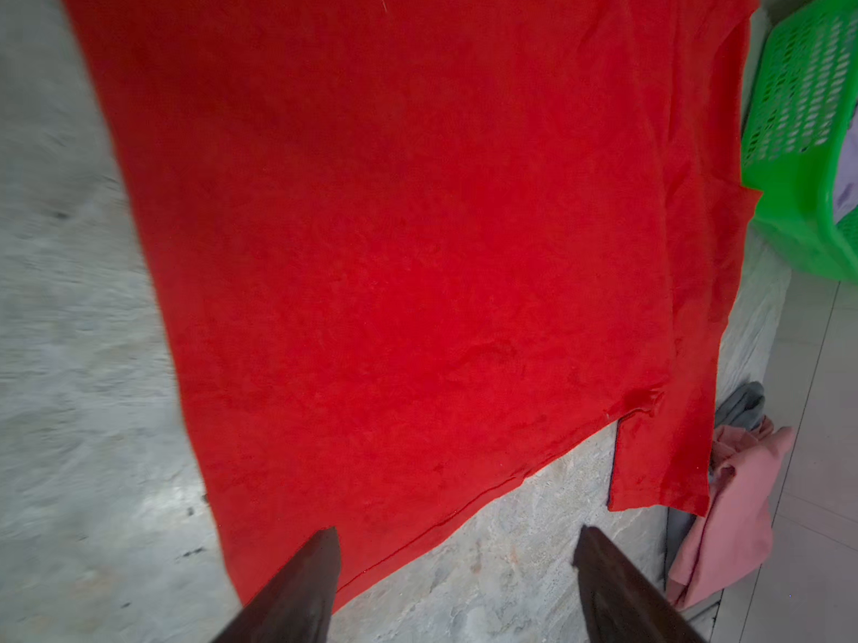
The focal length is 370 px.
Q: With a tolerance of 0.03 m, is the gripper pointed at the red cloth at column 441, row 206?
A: No.
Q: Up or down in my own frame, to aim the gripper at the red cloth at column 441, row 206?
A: Up.
